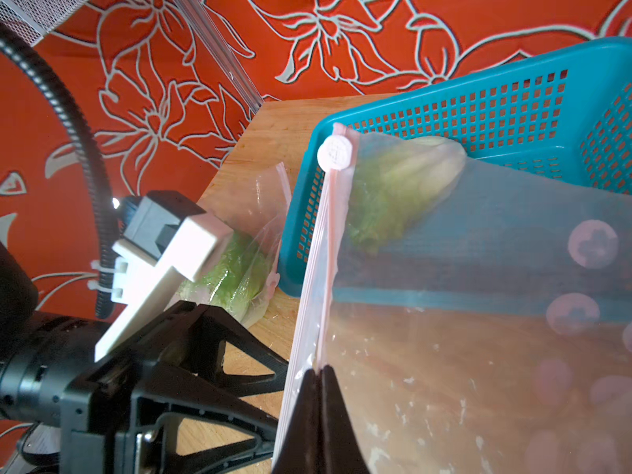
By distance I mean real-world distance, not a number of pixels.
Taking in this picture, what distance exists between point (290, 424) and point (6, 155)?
0.661 m

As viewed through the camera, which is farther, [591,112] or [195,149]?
[195,149]

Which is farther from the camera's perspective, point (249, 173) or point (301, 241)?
point (249, 173)

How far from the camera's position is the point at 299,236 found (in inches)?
13.02

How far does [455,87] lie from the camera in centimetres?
31.5

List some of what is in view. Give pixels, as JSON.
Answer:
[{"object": "translucent plastic zipper bag", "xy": [482, 328]}, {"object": "round white slider", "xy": [333, 151]}]

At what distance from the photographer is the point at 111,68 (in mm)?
528

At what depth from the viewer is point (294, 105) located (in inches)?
26.65

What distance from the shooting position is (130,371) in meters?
0.143

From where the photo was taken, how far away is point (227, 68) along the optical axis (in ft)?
2.286

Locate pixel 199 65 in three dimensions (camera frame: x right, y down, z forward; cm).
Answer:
(-28.7, -39.6, 65.2)

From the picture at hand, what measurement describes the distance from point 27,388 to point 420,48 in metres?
0.590

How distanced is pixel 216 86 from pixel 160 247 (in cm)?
68.9

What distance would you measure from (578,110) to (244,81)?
2.318ft

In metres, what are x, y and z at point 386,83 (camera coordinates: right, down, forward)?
(0.143, -0.292, 0.533)

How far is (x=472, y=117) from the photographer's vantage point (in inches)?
13.18

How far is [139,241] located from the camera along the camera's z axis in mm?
145

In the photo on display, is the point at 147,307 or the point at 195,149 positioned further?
the point at 195,149
